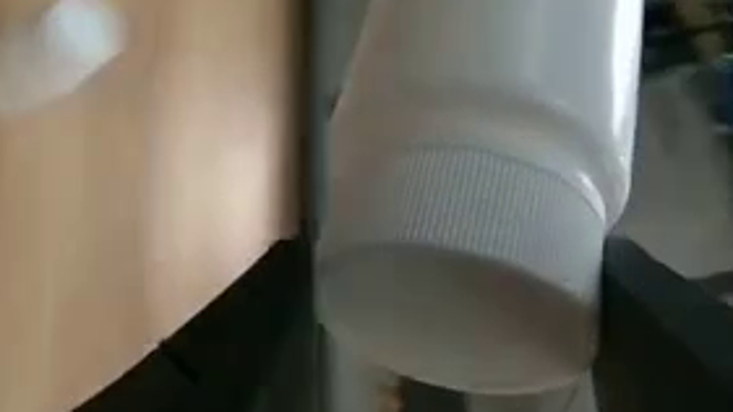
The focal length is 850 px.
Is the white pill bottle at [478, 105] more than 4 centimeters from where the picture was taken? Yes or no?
yes
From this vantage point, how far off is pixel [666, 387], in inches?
Depth: 3.3 inches.
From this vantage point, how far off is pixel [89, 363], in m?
0.428 meters.
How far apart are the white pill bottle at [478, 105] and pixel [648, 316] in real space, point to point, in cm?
roughly 3.1 centimeters
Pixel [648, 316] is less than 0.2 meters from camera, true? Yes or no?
yes
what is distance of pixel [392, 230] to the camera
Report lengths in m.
Pixel [392, 230] sits about 0.094 meters away.
